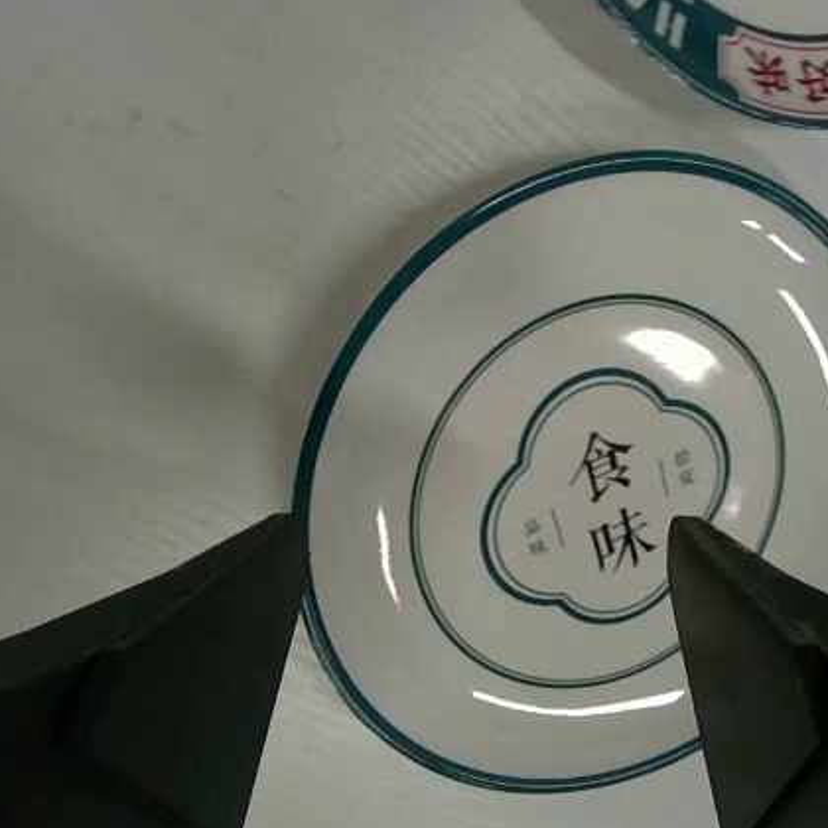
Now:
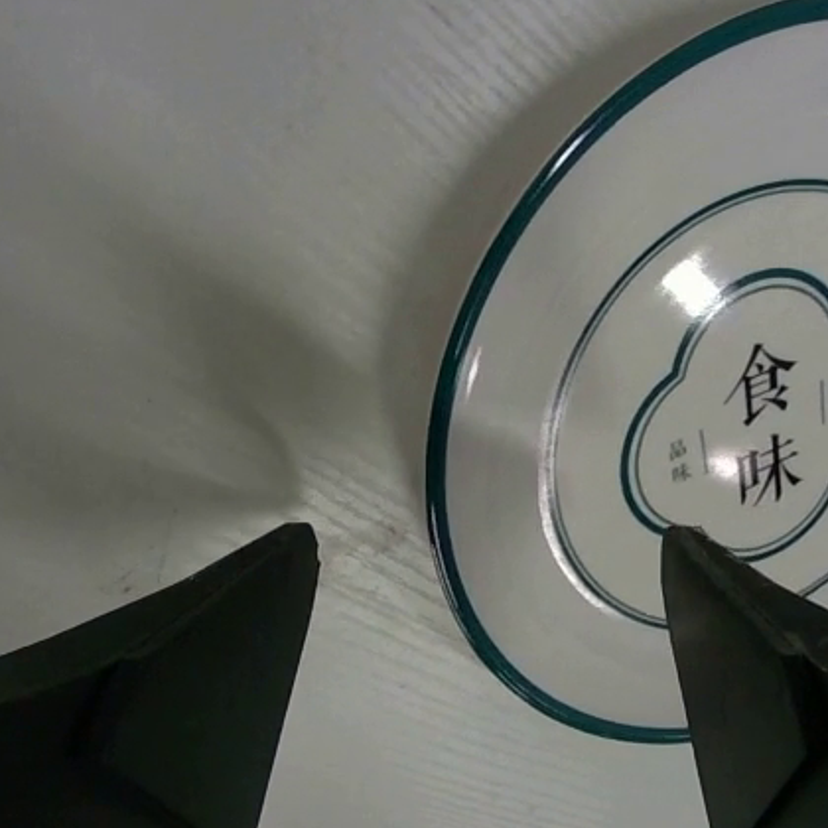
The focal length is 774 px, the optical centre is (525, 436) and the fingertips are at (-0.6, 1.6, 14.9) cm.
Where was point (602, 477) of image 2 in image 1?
[465, 556]
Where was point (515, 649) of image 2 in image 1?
[401, 716]
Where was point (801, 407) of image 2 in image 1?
[644, 483]
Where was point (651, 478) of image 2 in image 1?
[511, 553]
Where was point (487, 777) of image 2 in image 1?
out of view
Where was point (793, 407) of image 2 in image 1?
[636, 483]
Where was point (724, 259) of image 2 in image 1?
[550, 365]
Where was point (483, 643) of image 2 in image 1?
[369, 712]
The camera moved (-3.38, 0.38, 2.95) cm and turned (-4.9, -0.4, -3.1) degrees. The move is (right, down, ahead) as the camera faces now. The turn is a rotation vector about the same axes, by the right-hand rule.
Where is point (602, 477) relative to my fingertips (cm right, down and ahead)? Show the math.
Same point in image 1: (465, 556)
Lens distortion: small
With the camera's turn undone = (465, 556) rotated by (4.9, 0.4, 3.1) degrees = (466, 486)
Parallax in x = 466 − 602 = -136 px
Pixels from centre = 466 − 525 = -59 px
Depth = (focal length × move right − pixels from centre × move ahead) / parallax = (774 × (-3.38) − (-59) × 2.95) / (-136) = (-2616.12 − (-174.05)) / (-136) = -2442.07 / (-136) = 18.0 cm
Right of the camera = (x − centre x) × depth / focal length = (602 − 525) × 18.0 / 774 = 1.8 cm
Down from the camera = (y − centre y) × depth / focal length = (477 − 436) × 18.0 / 774 = 1.0 cm
From the fingertips = (right, down, depth) − fingertips = (1.8, 1.0, 18.0) − (-0.6, 1.6, 14.9) = (2.4, -0.6, 3.1) cm
Would closing now pinch that exact spot? no
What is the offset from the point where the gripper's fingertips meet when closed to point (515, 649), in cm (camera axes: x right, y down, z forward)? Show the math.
Same point in image 1: (401, 716)
Lens distortion: small
With the camera's turn undone = (401, 716) rotated by (4.9, 0.4, 3.1) degrees = (397, 636)
Parallax in x = 397 − 515 = -118 px
Pixels from centre = 397 − 525 = -128 px
Depth = (focal length × move right − pixels from centre × move ahead) / parallax = (774 × (-3.38) − (-128) × 2.95) / (-118) = (-2616.12 − (-377.6)) / (-118) = -2238.52 / (-118) = 19.0 cm
Right of the camera = (x − centre x) × depth / focal length = (515 − 525) × 19.0 / 774 = -0.2 cm
Down from the camera = (y − centre y) × depth / focal length = (649 − 436) × 19.0 / 774 = 5.2 cm
From the fingertips = (right, down, depth) − fingertips = (-0.2, 5.2, 19.0) − (-0.6, 1.6, 14.9) = (0.4, 3.6, 4.1) cm
Would closing now pinch that exact spot? no
